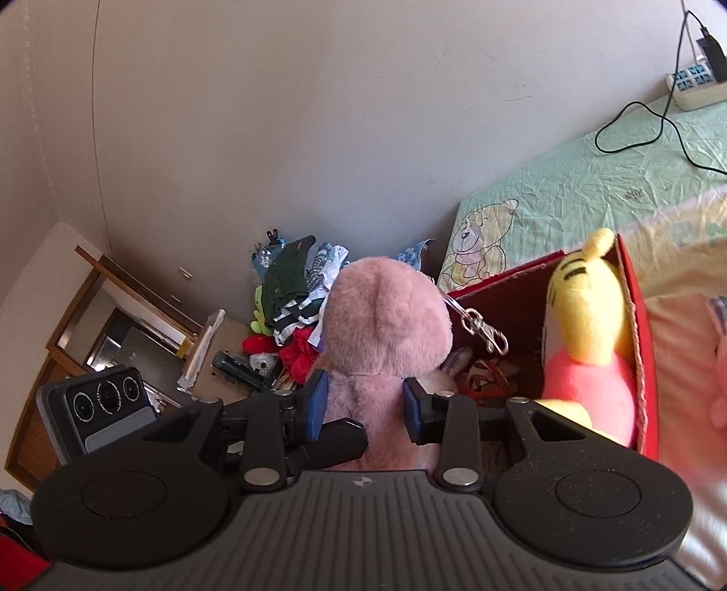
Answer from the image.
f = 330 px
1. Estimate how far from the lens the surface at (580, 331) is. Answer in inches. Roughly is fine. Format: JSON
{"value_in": 7}
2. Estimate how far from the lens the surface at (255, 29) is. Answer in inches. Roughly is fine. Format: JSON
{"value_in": 21}
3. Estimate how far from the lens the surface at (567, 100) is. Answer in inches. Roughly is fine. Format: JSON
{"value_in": 18}
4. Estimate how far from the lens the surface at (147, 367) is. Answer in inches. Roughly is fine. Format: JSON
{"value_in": 135}
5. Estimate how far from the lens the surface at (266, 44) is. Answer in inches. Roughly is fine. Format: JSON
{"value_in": 22}
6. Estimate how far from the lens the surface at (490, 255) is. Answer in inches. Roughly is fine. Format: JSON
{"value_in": 21}
